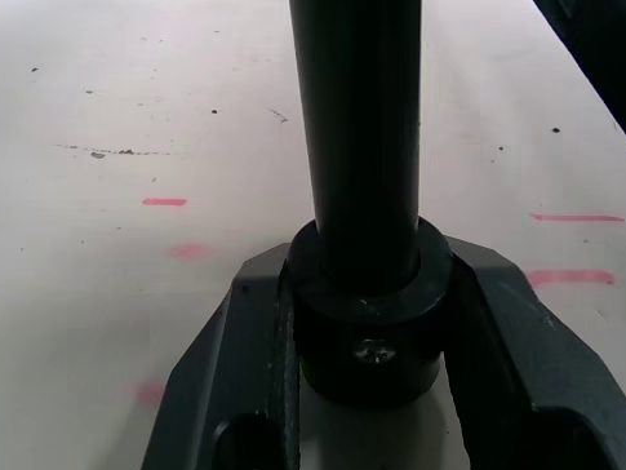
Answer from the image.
How far do you reckon the spot at pixel (120, 465) is from the spot at pixel (275, 98) (metres)? Just the number.
=> 0.12
Who's farther from the camera here, the spot at pixel (360, 187) or the spot at pixel (120, 465)?
=> spot at pixel (120, 465)
Tell me the distance from the viewpoint to the spot at pixel (391, 92). Give it in metres. Just the number.
=> 0.06
Depth reading at the spot at pixel (275, 98) (metres)? Just the number.
=> 0.17
What's the camera's distance to the spot at pixel (327, 282) (metres)? Just the number.
=> 0.08
